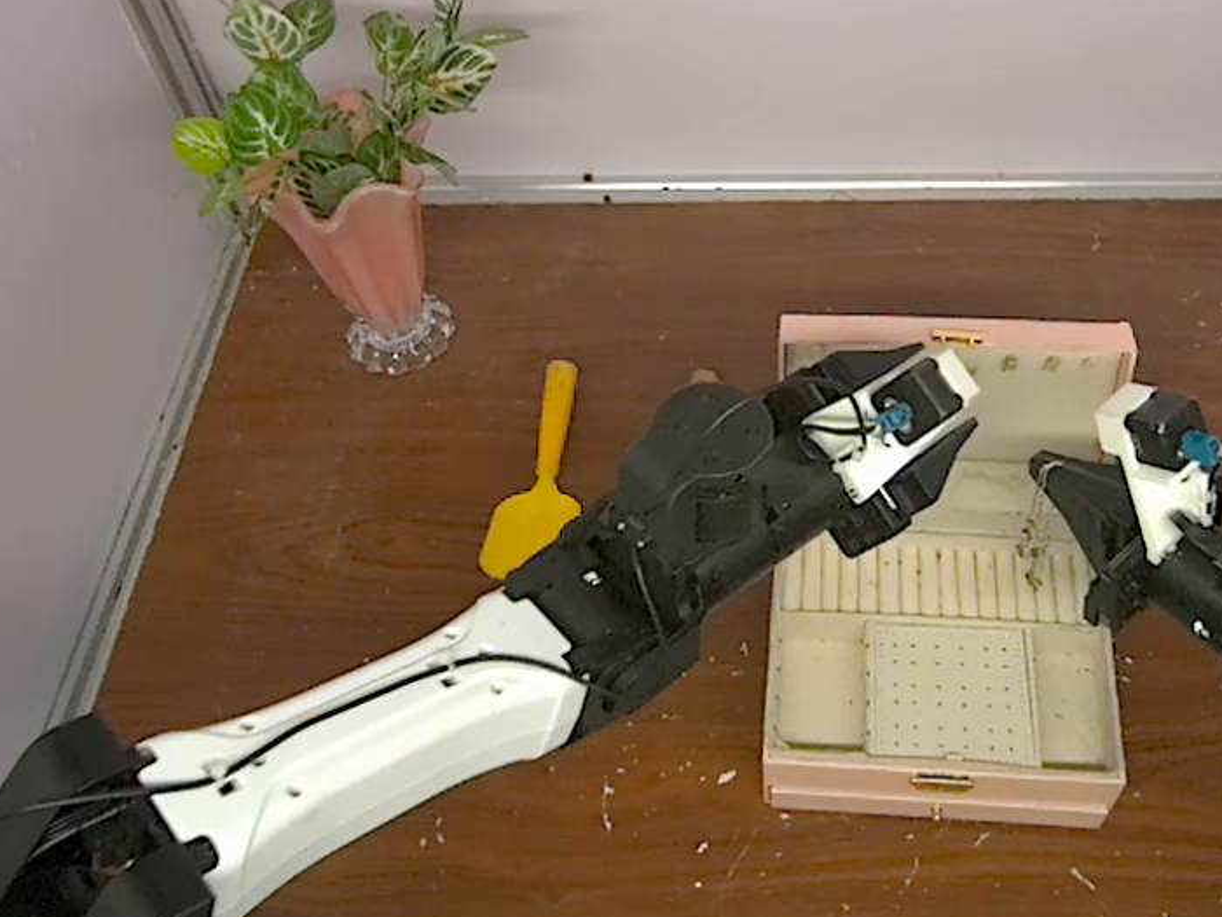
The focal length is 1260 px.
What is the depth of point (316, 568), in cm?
99.5
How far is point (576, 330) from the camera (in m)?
1.135
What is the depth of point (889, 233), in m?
1.214
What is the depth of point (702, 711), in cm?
90.9
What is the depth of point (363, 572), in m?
1.001
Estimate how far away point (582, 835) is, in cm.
85.7
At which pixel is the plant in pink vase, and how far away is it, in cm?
(316, 142), 96.6 cm
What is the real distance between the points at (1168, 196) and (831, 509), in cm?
70.6
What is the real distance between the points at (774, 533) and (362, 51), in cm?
55.3
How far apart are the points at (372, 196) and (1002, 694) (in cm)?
57.6
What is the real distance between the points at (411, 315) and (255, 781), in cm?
66.0
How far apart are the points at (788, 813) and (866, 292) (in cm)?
48.5
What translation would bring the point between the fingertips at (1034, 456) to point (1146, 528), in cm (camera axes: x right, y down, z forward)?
4.0, 2.7, -9.2
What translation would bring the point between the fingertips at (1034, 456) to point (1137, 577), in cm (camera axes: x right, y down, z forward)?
3.7, 5.4, -8.6
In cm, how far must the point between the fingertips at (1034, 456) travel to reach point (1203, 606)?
13.6
